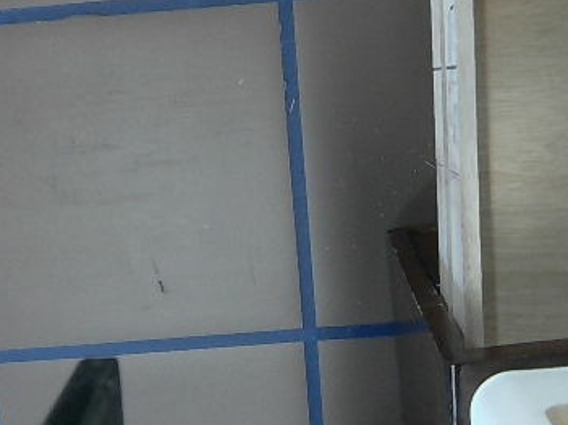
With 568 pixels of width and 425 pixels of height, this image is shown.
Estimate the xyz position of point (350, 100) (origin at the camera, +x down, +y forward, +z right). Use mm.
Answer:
(-74, 500, 44)

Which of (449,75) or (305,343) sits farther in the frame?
(305,343)

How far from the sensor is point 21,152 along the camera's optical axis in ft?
1.69

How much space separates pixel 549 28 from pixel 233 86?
209 millimetres

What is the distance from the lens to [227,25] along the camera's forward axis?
49.0cm

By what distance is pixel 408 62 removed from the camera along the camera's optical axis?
493mm

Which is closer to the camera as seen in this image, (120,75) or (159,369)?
(120,75)

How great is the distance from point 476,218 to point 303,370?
237mm

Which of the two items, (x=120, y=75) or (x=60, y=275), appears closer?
(x=120, y=75)

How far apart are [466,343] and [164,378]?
0.884 ft

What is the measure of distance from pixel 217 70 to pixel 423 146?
0.15m

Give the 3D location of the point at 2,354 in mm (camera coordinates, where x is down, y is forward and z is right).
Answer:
(102, 549, -202)

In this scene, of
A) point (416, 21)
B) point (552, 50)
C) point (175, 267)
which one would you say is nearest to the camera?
point (552, 50)

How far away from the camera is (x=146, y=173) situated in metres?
0.52

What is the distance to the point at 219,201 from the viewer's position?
0.52 meters

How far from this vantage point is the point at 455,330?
34.1cm

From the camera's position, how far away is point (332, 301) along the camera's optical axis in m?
0.53

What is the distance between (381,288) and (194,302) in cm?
13.1

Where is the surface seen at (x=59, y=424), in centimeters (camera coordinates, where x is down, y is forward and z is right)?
(3.3, 11.9, -3.5)

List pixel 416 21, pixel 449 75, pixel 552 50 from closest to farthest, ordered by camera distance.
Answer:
1. pixel 449 75
2. pixel 552 50
3. pixel 416 21

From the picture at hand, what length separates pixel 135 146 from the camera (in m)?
0.51

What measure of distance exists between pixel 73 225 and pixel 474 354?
310 millimetres

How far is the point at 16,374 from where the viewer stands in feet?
1.81
